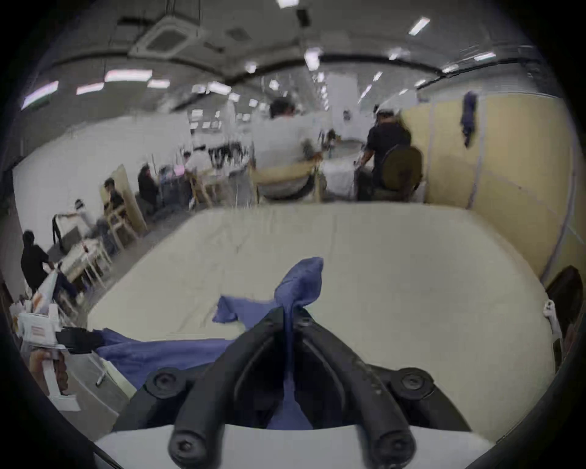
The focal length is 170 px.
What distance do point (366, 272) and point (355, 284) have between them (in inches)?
2.45

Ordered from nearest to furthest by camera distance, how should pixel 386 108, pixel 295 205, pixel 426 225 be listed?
1. pixel 426 225
2. pixel 295 205
3. pixel 386 108

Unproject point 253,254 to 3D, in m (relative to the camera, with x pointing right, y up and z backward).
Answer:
(-0.156, -0.076, -0.667)

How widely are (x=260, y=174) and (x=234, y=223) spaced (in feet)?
1.347

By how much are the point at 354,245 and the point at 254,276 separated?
0.377 meters

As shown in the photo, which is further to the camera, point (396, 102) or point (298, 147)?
point (396, 102)

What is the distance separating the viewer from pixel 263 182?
1.175 metres

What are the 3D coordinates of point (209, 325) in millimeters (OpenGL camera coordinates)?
(-233, -249, -403)

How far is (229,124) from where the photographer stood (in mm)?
6423

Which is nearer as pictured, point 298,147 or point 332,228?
point 332,228

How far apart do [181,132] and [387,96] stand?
26.500ft

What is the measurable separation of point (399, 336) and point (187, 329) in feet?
1.807

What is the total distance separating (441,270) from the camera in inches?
16.78

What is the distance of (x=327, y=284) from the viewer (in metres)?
0.485

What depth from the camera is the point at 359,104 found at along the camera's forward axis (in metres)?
4.659

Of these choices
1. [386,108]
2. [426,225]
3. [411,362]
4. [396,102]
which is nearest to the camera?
[411,362]

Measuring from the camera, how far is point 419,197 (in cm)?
178.9

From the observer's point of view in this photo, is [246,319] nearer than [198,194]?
Yes

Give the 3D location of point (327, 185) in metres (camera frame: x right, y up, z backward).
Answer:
(0.392, 0.574, -1.930)

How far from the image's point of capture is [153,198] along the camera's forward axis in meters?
2.899

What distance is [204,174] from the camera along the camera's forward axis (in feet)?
9.368

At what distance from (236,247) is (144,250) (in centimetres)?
233.1

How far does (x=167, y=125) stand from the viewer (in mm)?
3970
